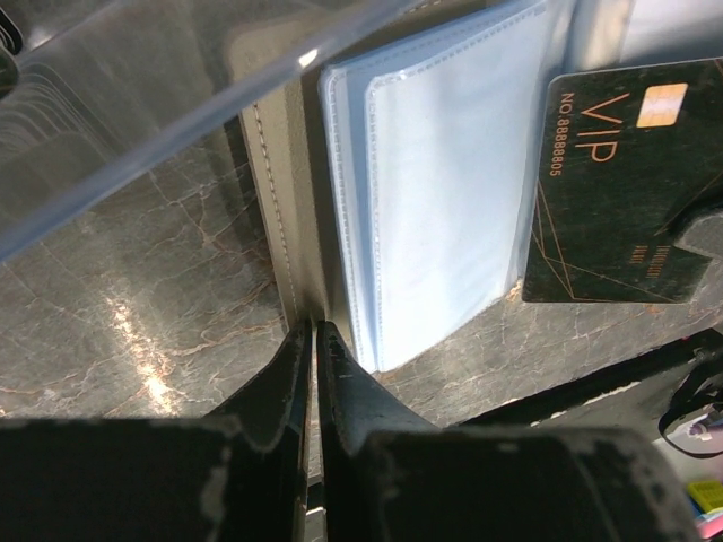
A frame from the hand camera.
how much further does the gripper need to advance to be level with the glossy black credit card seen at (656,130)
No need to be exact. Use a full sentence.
Depth-wise, along the approach, the glossy black credit card seen at (656,130) lies in front of the fingers by 1 in.
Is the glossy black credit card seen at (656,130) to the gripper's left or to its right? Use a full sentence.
From the hand's current position, the glossy black credit card seen at (656,130) is to the right.
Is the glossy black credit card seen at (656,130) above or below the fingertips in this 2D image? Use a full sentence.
In the 2D image, the glossy black credit card seen at (656,130) is above the fingertips.
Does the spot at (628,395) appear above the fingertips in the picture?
No.
